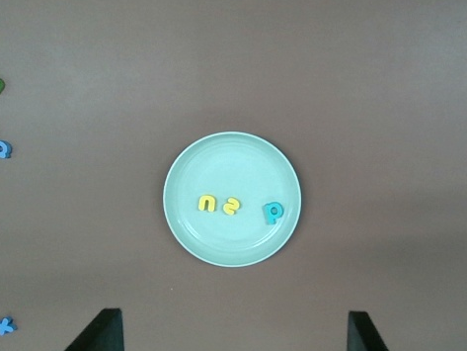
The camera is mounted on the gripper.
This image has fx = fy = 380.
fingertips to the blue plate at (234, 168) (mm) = 409
